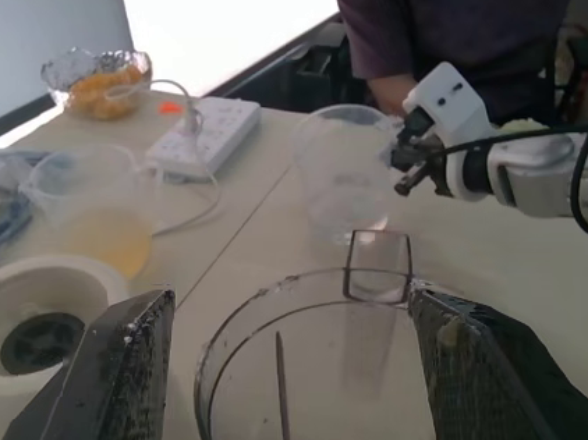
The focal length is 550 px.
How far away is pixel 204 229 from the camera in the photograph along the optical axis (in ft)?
1.883

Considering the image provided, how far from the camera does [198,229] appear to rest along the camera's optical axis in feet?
1.883

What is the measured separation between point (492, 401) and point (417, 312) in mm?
27

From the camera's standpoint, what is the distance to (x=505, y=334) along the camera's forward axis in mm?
77

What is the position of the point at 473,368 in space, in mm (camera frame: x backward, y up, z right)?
(-78, -21, 25)

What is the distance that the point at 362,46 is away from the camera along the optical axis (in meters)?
0.927

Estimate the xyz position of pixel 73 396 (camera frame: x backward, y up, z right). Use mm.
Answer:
(-62, -21, -26)

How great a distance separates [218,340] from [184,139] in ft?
1.617

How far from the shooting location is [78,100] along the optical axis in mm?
764

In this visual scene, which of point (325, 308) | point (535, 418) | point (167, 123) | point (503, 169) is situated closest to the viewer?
point (535, 418)

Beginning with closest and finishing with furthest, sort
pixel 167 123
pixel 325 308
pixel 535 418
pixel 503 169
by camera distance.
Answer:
pixel 535 418
pixel 325 308
pixel 503 169
pixel 167 123

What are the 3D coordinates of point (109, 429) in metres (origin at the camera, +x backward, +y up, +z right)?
(-0.058, -0.024, -0.021)

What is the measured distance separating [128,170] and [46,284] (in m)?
0.194

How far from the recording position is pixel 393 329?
265mm

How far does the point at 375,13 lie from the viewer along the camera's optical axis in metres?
0.910

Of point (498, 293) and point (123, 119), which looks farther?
point (123, 119)

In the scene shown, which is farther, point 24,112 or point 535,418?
point 24,112

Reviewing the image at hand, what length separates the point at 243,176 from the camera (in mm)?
656

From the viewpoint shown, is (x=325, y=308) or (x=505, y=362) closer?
(x=505, y=362)

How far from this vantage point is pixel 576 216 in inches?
15.21

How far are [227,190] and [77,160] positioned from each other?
0.188 metres

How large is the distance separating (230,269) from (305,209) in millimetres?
123

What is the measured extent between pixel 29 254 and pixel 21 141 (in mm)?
256
